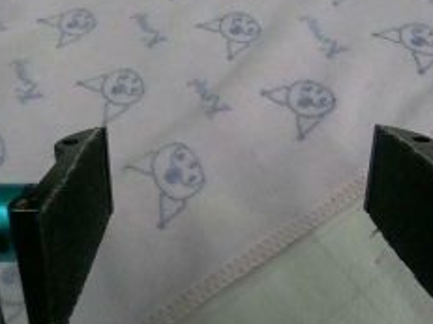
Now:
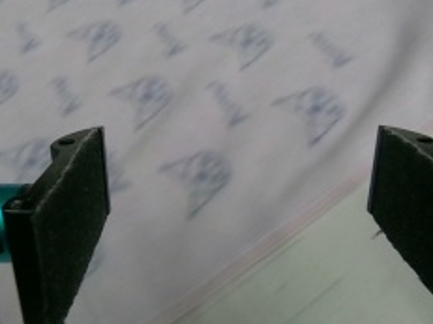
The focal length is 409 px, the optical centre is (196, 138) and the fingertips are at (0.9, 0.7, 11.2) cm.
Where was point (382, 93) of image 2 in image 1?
out of view
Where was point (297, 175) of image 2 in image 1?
[409, 100]
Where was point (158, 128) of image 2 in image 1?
[252, 56]
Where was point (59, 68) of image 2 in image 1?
[138, 5]
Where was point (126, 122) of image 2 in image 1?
[216, 53]
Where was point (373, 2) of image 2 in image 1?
out of view
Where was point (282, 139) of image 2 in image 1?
[387, 67]
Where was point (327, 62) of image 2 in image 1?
[422, 0]
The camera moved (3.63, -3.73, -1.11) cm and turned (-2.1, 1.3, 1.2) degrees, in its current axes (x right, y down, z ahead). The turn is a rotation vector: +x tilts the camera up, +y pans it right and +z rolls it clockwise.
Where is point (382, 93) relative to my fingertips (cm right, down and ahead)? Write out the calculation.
In image 1: out of view, so can't triangulate
Depth ≈ 18.9 cm
Right of the camera = (x - centre x) × depth / focal length = (382 - 196) × 18.9 / 409 = 8.6 cm
Down from the camera = (y - centre y) × depth / focal length = (93 - 138) × 18.9 / 409 = -2.1 cm
Offset = (right, down, depth) - fingertips = (8.6, -2.1, 18.9) - (0.9, 0.7, 11.2) = (7.7, -2.8, 7.7) cm
Would the fingertips close on that exact spot? no
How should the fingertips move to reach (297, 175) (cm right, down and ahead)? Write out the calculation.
In image 1: (409, 100)
Lens distortion: small
Without the rotation = (409, 100) rotated by (2.1, -1.3, -1.2) degrees = (397, 81)
Parallax in x = 397 - 297 = 100 px
Pixels from centre = 397 - 196 = 201 px
Depth = (focal length × move right - pixels from centre × move ahead) / parallax = (409 × 3.63 - 201 × (-1.11)) / 100 = (1484.67 - (-223.11)) / 100 = 1707.78 / 100 = 17.1 cm
Right of the camera = (x - centre x) × depth / focal length = (297 - 196) × 17.1 / 409 = 4.2 cm
Down from the camera = (y - centre y) × depth / focal length = (175 - 138) × 17.1 / 409 = 1.5 cm
Offset = (right, down, depth) - fingertips = (4.2, 1.5, 17.1) - (0.9, 0.7, 11.2) = (3.3, 0.8, 5.9) cm
Would the fingertips close on that exact spot? no
